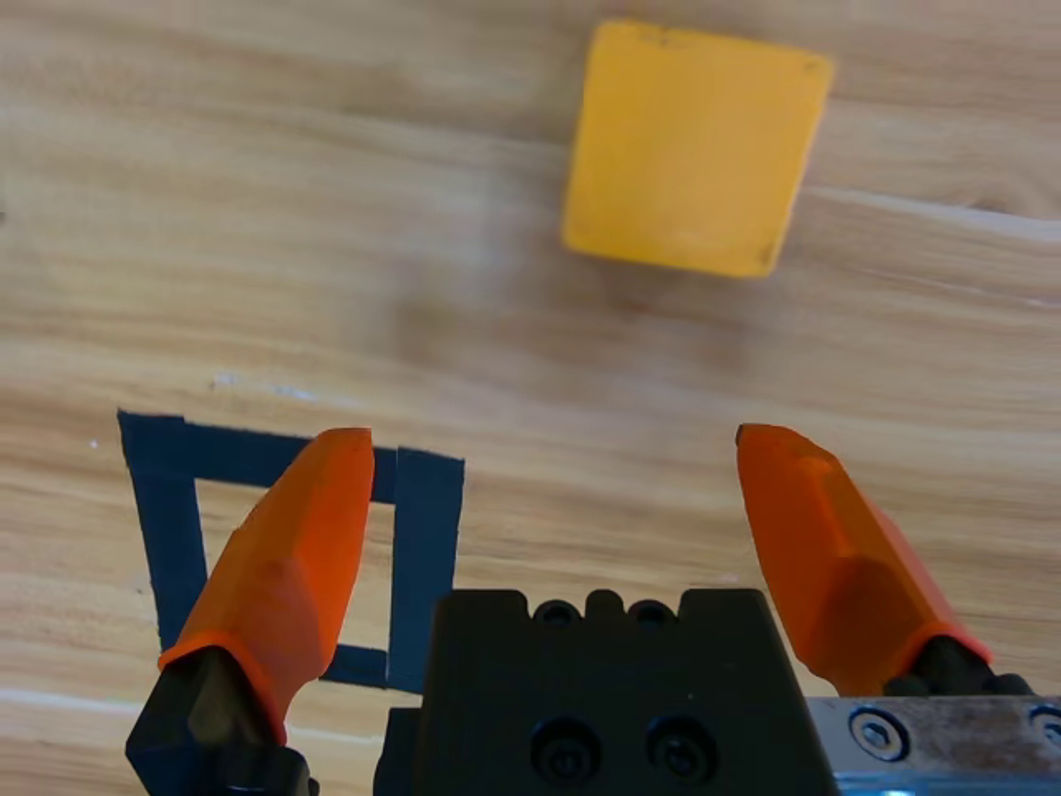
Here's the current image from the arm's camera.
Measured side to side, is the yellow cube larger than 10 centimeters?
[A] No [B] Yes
A

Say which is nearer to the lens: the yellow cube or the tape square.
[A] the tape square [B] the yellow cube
B

